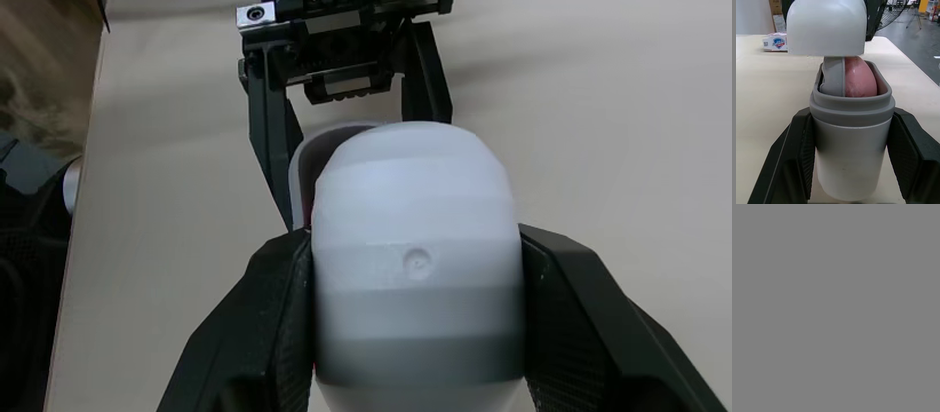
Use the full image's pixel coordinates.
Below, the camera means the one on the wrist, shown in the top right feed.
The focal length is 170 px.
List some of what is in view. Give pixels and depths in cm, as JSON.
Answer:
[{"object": "pink soap bar", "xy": [860, 78], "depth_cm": 7.6}]

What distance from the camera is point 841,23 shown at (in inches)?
2.63

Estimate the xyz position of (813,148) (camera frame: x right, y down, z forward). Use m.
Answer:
(-0.012, 0.022, 0.080)

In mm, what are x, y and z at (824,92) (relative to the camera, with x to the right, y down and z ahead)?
(-6, -4, 77)

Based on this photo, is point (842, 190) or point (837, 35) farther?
point (842, 190)

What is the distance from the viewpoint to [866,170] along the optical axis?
0.085m

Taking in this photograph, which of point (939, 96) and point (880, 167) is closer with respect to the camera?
point (880, 167)

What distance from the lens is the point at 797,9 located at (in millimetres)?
67

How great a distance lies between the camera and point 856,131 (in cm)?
7.2

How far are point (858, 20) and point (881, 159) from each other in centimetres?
6.9

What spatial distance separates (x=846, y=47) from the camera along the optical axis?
6.8 centimetres

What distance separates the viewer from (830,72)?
0.246ft

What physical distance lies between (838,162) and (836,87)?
3.7 centimetres

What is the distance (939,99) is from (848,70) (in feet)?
0.726

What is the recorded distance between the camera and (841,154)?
79 millimetres

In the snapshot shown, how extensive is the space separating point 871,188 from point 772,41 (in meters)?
0.413

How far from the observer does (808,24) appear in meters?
0.066

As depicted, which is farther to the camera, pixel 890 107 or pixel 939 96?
pixel 939 96
